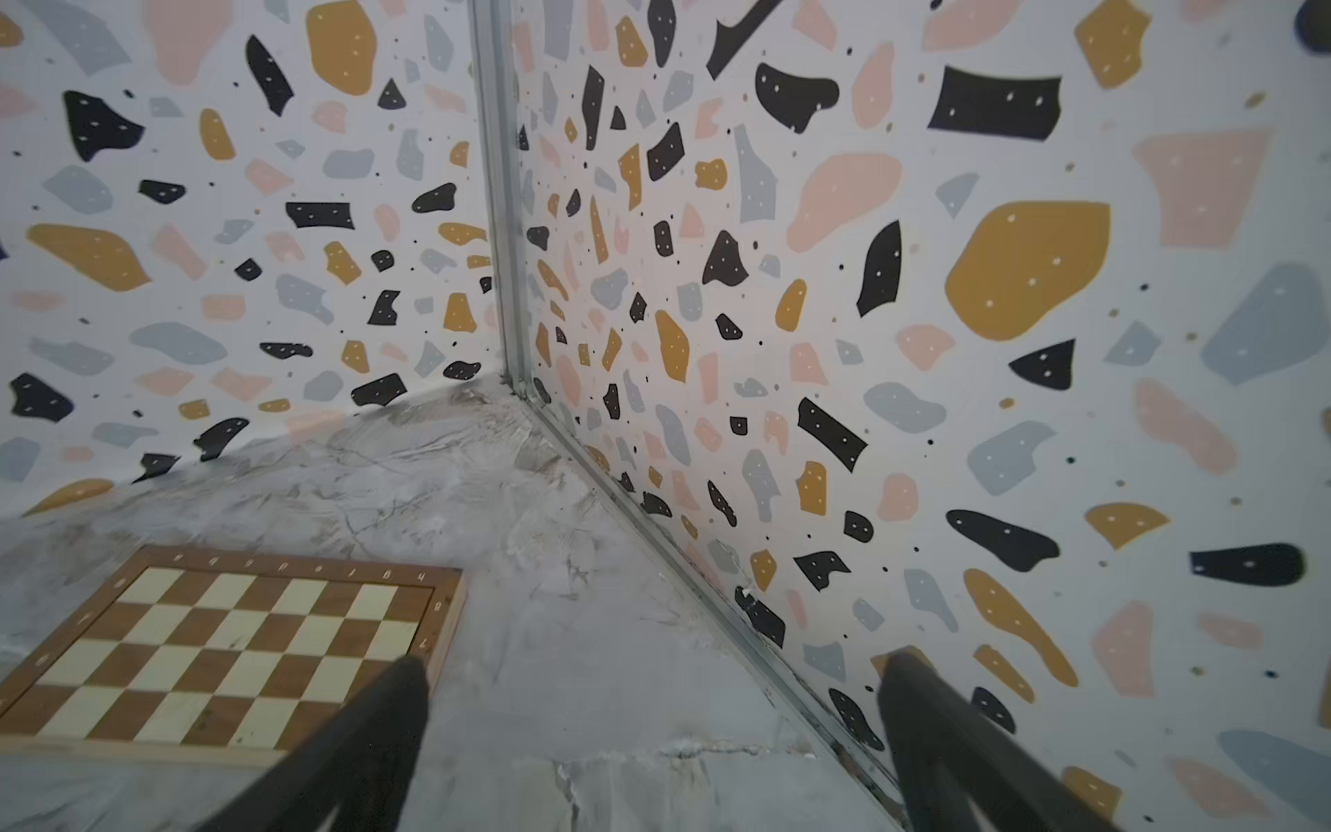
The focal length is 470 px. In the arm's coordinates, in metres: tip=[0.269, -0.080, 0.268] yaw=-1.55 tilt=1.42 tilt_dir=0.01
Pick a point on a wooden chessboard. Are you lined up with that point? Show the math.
Wooden chessboard: at (215, 651)
Going straight down, the gripper lands: below the image
Error right in the image ~ -0.273 m
Error up in the image ~ 0.114 m
Image right, in the arm's axes = (cos(yaw), sin(yaw)) = (cos(-1.55), sin(-1.55)) = (0.021, -1.000)
Image up, in the arm's axes = (-sin(yaw), cos(yaw)) = (1.000, 0.021)
Move = error right * image right + error up * image up = -0.273 * (0.021, -1.000) + 0.114 * (1.000, 0.021) = (0.108, 0.275) m
Target = tip + move = (0.269, -0.080) + (0.108, 0.275) = (0.377, 0.195) m
Distance to move = sqrt(0.108**2 + 0.275**2) = 0.295 m
Lined up (within 0.02 m)? 0.295 >= 0.02, so no
